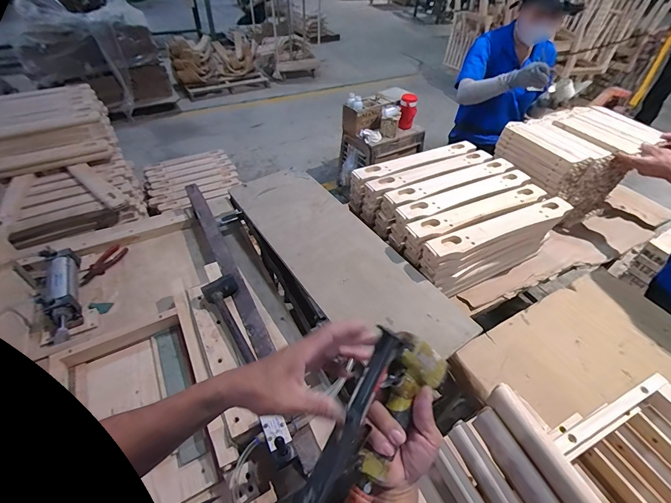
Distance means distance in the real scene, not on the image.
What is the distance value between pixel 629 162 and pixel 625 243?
30.5 cm

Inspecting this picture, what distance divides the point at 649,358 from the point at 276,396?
101.0cm

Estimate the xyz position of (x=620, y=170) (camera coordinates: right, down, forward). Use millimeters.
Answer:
(1000, -283, 1149)

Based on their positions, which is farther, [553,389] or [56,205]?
[56,205]

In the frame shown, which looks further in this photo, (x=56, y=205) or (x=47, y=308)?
(x=56, y=205)

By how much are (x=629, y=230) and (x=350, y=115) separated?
5.065ft

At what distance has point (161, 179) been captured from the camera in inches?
71.70

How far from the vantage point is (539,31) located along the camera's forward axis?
1.267 metres

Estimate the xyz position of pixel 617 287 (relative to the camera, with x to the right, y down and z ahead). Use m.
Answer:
(0.879, 0.112, 1.020)

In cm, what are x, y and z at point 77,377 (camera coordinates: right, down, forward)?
(-57.3, 28.0, 72.7)

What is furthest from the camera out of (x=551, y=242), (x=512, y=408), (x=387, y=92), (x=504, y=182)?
(x=387, y=92)

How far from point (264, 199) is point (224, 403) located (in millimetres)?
774

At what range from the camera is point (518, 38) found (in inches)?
51.28

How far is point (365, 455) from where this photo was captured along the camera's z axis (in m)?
0.372

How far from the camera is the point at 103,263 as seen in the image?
3.122 ft

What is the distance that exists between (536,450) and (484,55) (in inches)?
56.00

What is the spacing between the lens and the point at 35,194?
1218mm

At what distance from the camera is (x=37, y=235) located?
1.118 meters

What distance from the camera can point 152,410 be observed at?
1.226 feet

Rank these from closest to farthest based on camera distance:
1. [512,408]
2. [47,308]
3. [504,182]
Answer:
[512,408] < [47,308] < [504,182]

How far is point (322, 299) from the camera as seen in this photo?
0.796m

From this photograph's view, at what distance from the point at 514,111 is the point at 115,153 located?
1.730 metres

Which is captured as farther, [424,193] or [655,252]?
[655,252]
